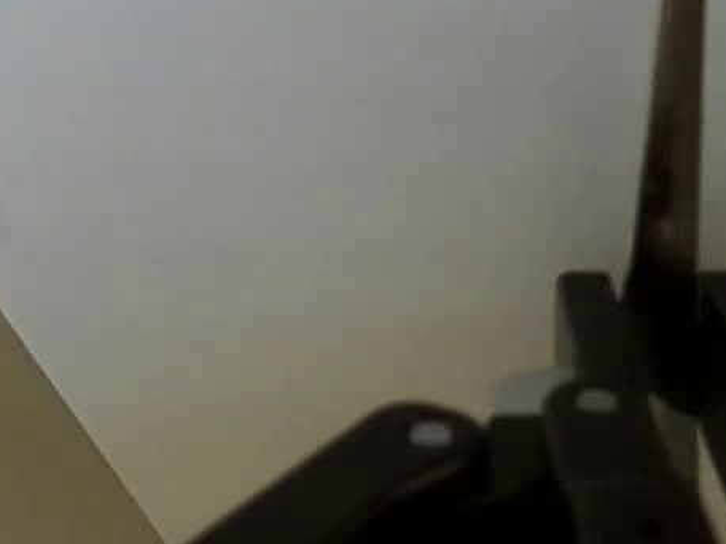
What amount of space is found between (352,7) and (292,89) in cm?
1.6

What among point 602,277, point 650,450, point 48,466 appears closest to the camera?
point 650,450

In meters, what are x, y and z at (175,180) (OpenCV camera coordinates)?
(-0.029, -0.014, 0.183)

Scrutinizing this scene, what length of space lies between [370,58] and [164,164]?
0.121 feet

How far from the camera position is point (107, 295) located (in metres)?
0.194

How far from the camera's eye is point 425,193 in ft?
0.580

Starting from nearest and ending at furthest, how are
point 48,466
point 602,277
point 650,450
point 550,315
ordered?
1. point 650,450
2. point 602,277
3. point 550,315
4. point 48,466

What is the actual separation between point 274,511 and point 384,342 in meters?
0.081

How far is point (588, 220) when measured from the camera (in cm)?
17.4

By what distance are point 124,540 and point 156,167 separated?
37.2 cm

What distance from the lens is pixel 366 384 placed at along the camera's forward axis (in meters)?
0.193

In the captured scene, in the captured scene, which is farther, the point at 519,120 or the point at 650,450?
the point at 519,120

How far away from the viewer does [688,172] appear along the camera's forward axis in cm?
16.0

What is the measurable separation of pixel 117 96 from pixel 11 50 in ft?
0.056

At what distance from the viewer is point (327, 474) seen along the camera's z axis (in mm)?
115

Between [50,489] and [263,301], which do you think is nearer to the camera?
[263,301]

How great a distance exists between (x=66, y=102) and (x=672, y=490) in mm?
115

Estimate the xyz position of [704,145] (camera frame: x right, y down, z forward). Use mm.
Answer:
(50, -18, 166)

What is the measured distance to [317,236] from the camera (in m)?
0.183

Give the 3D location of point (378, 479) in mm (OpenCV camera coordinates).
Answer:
(2, 20, 113)

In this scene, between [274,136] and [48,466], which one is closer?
[274,136]

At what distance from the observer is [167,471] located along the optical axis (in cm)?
20.7

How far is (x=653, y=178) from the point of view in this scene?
6.36 inches
